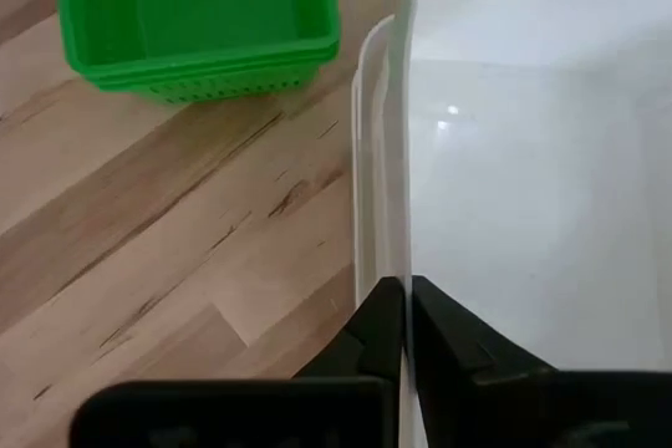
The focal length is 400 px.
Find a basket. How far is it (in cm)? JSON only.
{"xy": [268, 55], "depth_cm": 18.0}
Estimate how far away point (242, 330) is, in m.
0.236
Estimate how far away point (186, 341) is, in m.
0.233
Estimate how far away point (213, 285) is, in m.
0.236
